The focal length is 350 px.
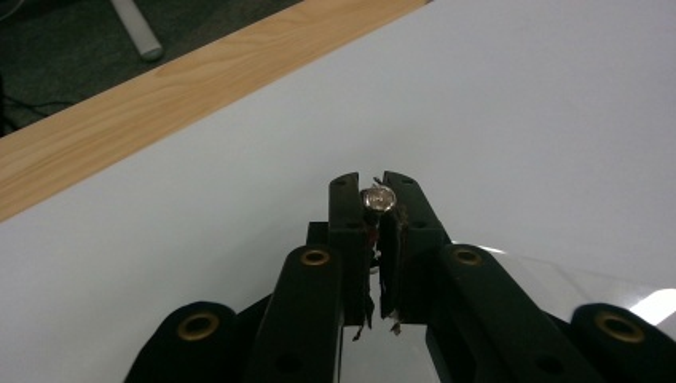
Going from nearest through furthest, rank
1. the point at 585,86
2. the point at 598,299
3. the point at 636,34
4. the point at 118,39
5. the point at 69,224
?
the point at 598,299 < the point at 69,224 < the point at 585,86 < the point at 636,34 < the point at 118,39

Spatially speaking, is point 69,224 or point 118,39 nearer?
point 69,224

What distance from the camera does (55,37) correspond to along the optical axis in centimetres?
121.9

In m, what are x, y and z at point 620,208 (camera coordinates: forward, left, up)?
(0.181, -0.149, -0.009)

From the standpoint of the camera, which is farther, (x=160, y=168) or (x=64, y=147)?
(x=64, y=147)

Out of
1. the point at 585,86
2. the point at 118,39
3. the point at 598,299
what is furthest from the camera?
the point at 118,39

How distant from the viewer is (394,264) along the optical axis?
0.083 m

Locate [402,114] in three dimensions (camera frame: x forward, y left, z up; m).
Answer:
(0.213, -0.040, 0.048)

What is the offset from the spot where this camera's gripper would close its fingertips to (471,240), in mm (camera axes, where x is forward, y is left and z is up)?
(63, -57, -22)

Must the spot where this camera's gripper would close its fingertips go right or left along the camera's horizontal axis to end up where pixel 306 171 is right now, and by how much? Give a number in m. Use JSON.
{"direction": "left", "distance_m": 0.027}

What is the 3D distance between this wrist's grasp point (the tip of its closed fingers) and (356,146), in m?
0.095

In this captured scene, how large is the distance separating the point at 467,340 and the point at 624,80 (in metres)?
0.250

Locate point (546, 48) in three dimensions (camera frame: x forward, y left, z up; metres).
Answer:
(0.237, -0.144, 0.099)

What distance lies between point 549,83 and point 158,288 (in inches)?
10.15

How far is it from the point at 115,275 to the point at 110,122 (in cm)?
12.4

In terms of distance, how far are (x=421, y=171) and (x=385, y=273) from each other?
11.3 centimetres

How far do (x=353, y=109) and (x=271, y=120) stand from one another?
0.050 meters

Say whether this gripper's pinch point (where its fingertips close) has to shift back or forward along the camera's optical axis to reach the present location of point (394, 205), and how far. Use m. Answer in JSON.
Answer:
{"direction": "back", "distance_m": 0.021}

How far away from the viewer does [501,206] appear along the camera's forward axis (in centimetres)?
18.2

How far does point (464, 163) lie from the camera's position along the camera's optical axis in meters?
0.195

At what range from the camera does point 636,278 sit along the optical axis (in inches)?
6.45

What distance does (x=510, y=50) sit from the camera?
0.778 ft

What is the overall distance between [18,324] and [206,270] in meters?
0.087

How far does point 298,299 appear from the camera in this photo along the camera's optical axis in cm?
6.1

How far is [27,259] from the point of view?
17.4 centimetres

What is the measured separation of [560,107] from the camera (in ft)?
0.698

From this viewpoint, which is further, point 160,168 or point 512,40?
point 512,40
